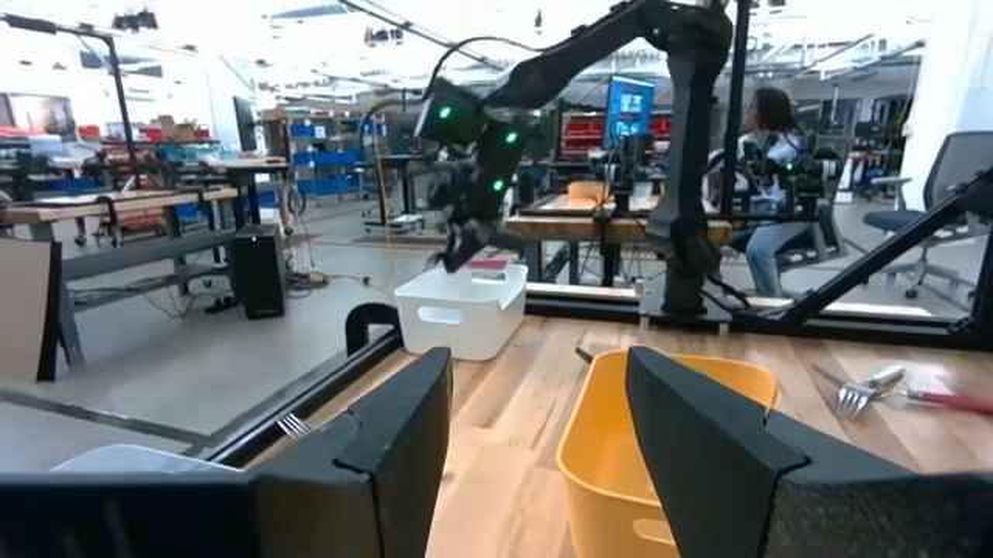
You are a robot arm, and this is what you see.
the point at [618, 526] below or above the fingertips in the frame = below
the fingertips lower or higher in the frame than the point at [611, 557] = higher
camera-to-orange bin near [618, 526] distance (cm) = 27
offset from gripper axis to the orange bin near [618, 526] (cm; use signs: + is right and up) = [+5, -16]
